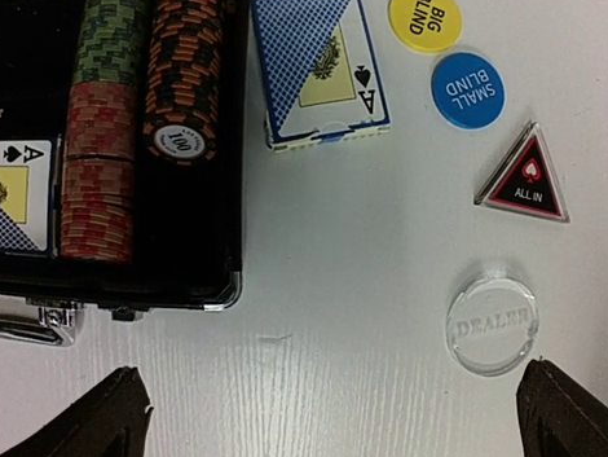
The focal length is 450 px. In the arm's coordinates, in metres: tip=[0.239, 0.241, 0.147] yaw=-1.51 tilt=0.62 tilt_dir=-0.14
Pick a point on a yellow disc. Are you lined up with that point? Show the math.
Yellow disc: at (426, 16)
Where the gripper would land if lowered vertically: (294, 303)
Error right in the image ≈ 0.086 m
Error up in the image ≈ 0.176 m
Image right, in the arm's axes = (cos(yaw), sin(yaw)) = (cos(-1.51), sin(-1.51)) = (0.061, -0.998)
Image up, in the arm's axes = (-sin(yaw), cos(yaw)) = (0.998, 0.061)
Move = error right × image right + error up × image up = 0.086 × (0.061, -0.998) + 0.176 × (0.998, 0.061) = (0.181, -0.075) m
Goal = tip + move = (0.239, 0.241) + (0.181, -0.075) = (0.420, 0.166) m
Length of the move = √(0.181² + (-0.075)²) = 0.196 m
Lined up (within 0.02 m)? 0.196 ≥ 0.02, so no
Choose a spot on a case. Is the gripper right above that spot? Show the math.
Case: at (237, 121)
Where the gripper would land if lowered vertically: (294, 303)
Error right in the image ≈ -0.029 m
Error up in the image ≈ 0.096 m
Image right, in the arm's axes = (cos(yaw), sin(yaw)) = (cos(-1.51), sin(-1.51)) = (0.061, -0.998)
Image up, in the arm's axes = (-sin(yaw), cos(yaw)) = (0.998, 0.061)
Move = error right × image right + error up × image up = -0.029 × (0.061, -0.998) + 0.096 × (0.998, 0.061) = (0.094, 0.035) m
Goal = tip + move = (0.239, 0.241) + (0.094, 0.035) = (0.333, 0.276) m
Length of the move = √(0.094² + 0.035²) = 0.100 m
Lined up (within 0.02 m)? 0.100 ≥ 0.02, so no
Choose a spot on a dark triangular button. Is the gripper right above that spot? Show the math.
Dark triangular button: at (524, 176)
Where the gripper would land if lowered vertically: (294, 303)
Error right in the image ≈ 0.146 m
Error up in the image ≈ 0.070 m
Image right, in the arm's axes = (cos(yaw), sin(yaw)) = (cos(-1.51), sin(-1.51)) = (0.061, -0.998)
Image up, in the arm's axes = (-sin(yaw), cos(yaw)) = (0.998, 0.061)
Move = error right × image right + error up × image up = 0.146 × (0.061, -0.998) + 0.070 × (0.998, 0.061) = (0.079, -0.141) m
Goal = tip + move = (0.239, 0.241) + (0.079, -0.141) = (0.318, 0.100) m
Length of the move = √(0.079² + (-0.141)²) = 0.162 m
Lined up (within 0.02 m)? 0.162 ≥ 0.02, so no
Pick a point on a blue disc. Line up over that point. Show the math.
Blue disc: at (466, 89)
Where the gripper would land if lowered vertically: (294, 303)
Error right in the image ≈ 0.109 m
Error up in the image ≈ 0.127 m
Image right, in the arm's axes = (cos(yaw), sin(yaw)) = (cos(-1.51), sin(-1.51)) = (0.061, -0.998)
Image up, in the arm's axes = (-sin(yaw), cos(yaw)) = (0.998, 0.061)
Move = error right × image right + error up × image up = 0.109 × (0.061, -0.998) + 0.127 × (0.998, 0.061) = (0.133, -0.101) m
Goal = tip + move = (0.239, 0.241) + (0.133, -0.101) = (0.372, 0.140) m
Length of the move = √(0.133² + (-0.101)²) = 0.167 m
Lined up before moving (within 0.02 m)? 0.167 ≥ 0.02, so no
